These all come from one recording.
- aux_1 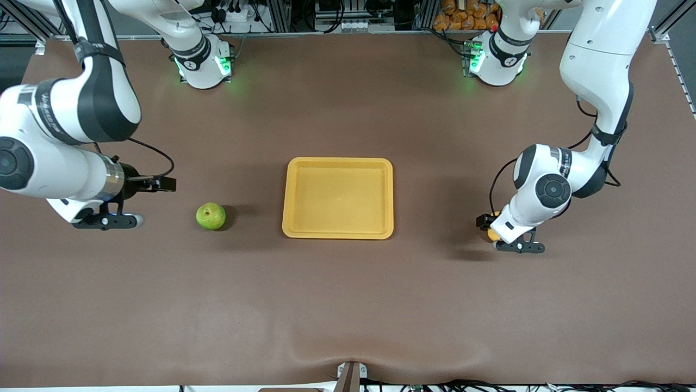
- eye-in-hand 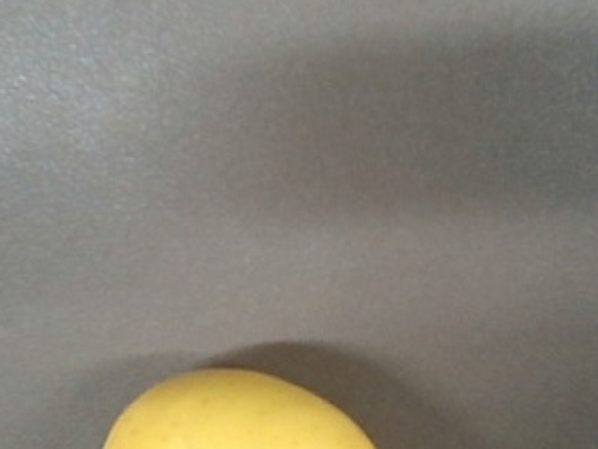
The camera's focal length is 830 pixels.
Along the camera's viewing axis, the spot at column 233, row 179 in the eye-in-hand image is 15 centimetres out.
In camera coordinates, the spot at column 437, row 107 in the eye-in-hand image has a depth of 14 centimetres.
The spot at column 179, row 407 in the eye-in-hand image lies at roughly 13 centimetres from the camera.
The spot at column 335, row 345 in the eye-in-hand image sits 15 centimetres from the camera.
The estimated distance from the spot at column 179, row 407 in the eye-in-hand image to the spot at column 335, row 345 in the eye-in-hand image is 3 centimetres.
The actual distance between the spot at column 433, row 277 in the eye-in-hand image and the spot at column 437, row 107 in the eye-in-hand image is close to 3 centimetres.
